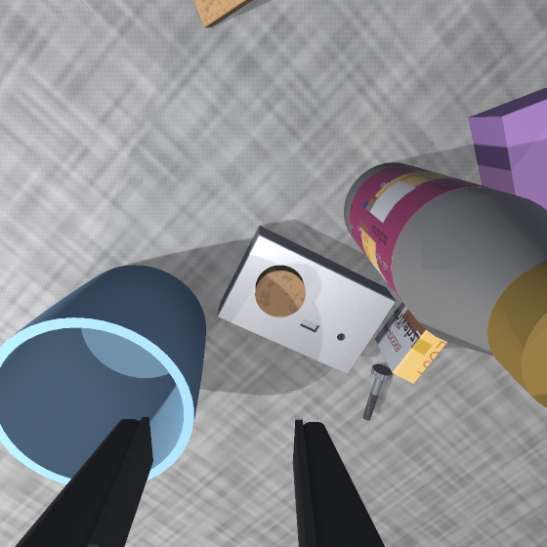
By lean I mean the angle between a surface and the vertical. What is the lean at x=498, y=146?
approx. 0 degrees
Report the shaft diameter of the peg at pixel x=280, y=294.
approx. 1 in
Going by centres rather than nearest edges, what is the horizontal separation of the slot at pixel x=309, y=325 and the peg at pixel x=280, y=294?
approx. 1 in
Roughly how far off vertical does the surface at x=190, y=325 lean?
approx. 4 degrees
